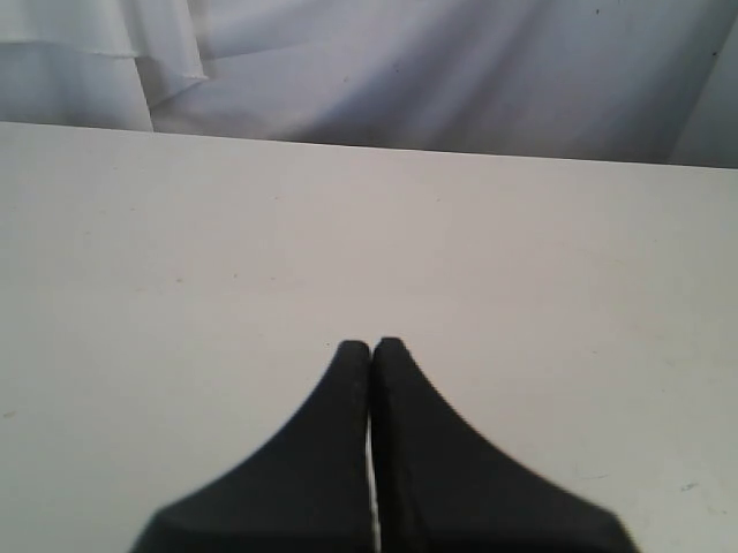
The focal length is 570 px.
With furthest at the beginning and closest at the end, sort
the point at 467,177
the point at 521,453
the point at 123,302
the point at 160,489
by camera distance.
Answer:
the point at 467,177, the point at 123,302, the point at 521,453, the point at 160,489

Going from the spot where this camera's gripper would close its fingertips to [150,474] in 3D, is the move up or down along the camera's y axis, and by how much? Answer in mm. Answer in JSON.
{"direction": "down", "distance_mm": 85}

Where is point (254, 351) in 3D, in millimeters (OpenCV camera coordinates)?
(-75, 67, 377)

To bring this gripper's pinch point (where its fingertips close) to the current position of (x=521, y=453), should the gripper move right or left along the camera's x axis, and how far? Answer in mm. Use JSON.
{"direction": "right", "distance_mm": 85}

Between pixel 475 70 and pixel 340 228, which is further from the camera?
pixel 475 70

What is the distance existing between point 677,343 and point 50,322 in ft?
1.434

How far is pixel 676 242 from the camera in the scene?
1.709 feet

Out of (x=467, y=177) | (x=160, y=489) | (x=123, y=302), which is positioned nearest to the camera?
(x=160, y=489)

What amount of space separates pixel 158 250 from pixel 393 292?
19.9 cm

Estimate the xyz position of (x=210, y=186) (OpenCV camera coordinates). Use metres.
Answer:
(-0.157, -0.065, 0.571)

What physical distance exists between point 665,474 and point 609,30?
63.7 cm

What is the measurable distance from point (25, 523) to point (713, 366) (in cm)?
41.6

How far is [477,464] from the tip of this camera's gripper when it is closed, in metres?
0.051

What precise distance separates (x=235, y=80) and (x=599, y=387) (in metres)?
0.640

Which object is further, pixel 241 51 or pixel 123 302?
pixel 241 51

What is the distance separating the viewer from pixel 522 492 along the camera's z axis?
0.063 metres

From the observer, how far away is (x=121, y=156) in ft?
2.028

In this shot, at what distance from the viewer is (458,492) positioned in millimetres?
62

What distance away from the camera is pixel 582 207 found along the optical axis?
0.568 meters

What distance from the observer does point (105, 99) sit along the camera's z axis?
769 millimetres

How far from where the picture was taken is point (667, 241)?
52.2cm

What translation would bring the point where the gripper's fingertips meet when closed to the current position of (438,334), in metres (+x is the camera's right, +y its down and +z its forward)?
(0.049, 0.027, 0.280)

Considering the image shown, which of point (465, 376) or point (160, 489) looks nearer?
point (160, 489)

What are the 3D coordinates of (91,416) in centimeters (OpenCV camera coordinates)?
(-15.8, 9.5, 32.9)

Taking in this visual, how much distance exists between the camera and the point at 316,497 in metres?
0.061

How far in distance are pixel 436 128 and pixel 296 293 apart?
0.484 meters

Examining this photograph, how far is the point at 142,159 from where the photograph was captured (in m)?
0.615
